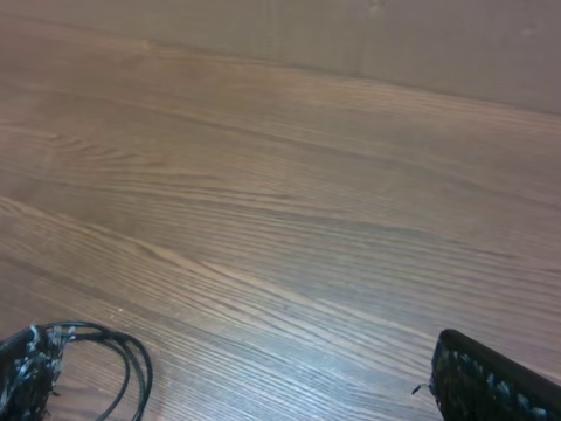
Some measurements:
Pixel (250, 240) is how far from the camera (centimeters)?
Close to 45.4 cm.
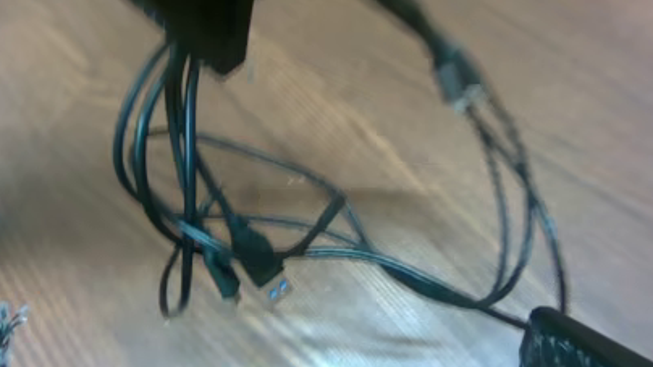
Pixel (530, 262) is how far from the camera (centimeters)?
Close to 43.8 cm.
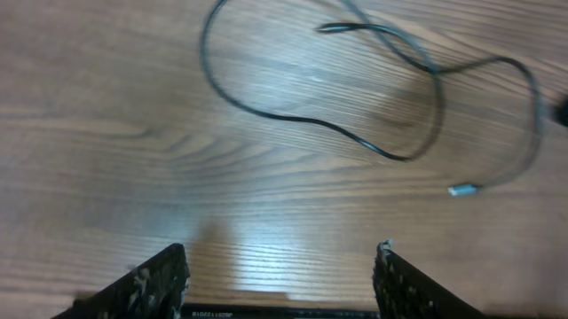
Pixel (494, 163) is how far from the camera (centimeters)?
Close to 37.9 cm.
